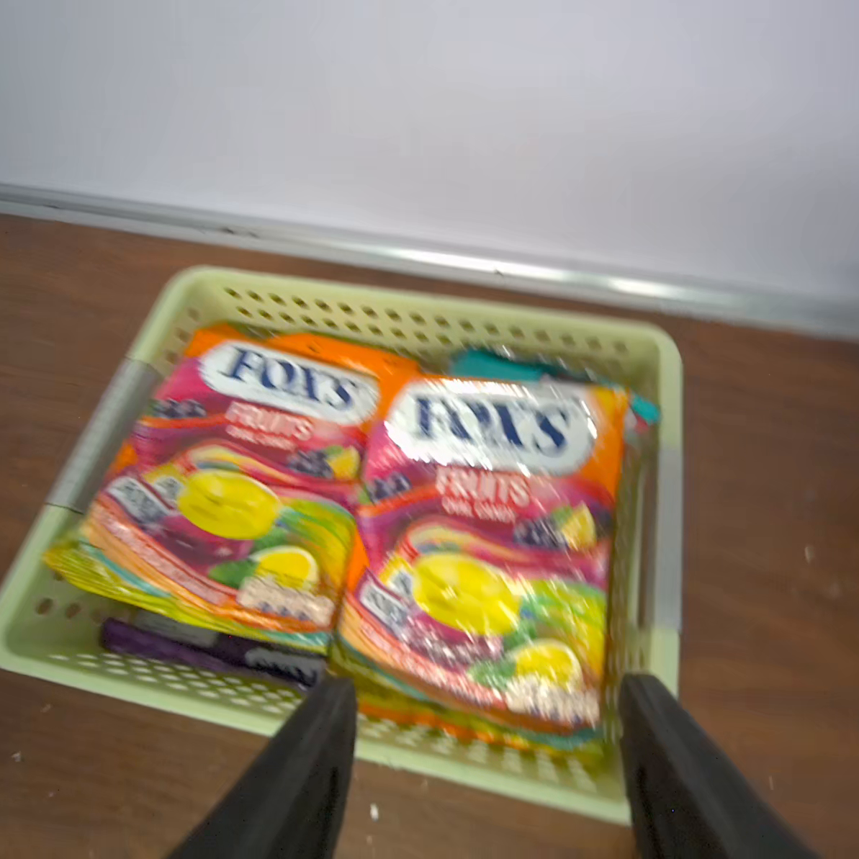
if the hand moves 20 cm straight ahead, does it still fall short of the basket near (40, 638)
1. Yes
2. No
2.
distance left right from fingers to the basket?
1. 20.5 cm to the right
2. 20.5 cm to the left
2.
